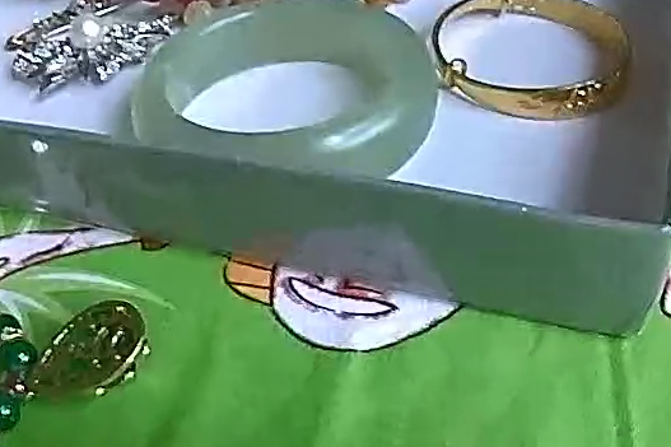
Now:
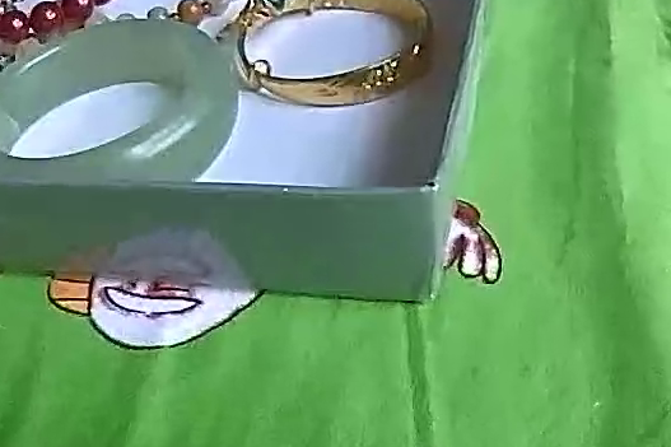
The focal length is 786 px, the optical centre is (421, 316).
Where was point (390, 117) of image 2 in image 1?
[590, 141]
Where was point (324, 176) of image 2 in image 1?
[526, 193]
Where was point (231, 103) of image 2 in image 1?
[430, 102]
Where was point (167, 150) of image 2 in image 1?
[365, 143]
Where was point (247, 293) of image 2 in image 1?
[446, 305]
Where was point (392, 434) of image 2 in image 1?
out of view
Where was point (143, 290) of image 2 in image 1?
[331, 287]
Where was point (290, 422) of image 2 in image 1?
out of view
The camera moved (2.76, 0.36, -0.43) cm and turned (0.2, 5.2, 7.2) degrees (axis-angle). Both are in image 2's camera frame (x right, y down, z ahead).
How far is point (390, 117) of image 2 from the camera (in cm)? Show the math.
Same point in image 1: (590, 141)
Lens distortion: small
With the camera's turn undone = (590, 141) rotated by (-0.2, -5.2, -7.2) degrees = (494, 131)
Disparity in x = 494 − 390 = 104 px
Pixels from centre = 494 − 421 = 73 px
Depth = (focal length × move right − pixels from centre × move ahead) ÷ disparity = (786 × 2.76 − 73 × (-0.43)) ÷ 104 = (2169.36 − (-31.39)) ÷ 104 = 2200.75 ÷ 104 = 21.2 cm
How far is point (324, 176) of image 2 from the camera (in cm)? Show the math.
Same point in image 1: (526, 193)
Lens distortion: small
With the camera's turn undone = (526, 193) rotated by (-0.2, -5.2, -7.2) degrees = (438, 189)
Disparity in x = 438 − 324 = 114 px
Pixels from centre = 438 − 421 = 17 px
Depth = (focal length × move right − pixels from centre × move ahead) ÷ disparity = (786 × 2.76 − 17 × (-0.43)) ÷ 114 = (2169.36 − (-7.31)) ÷ 114 = 2176.67 ÷ 114 = 19.1 cm
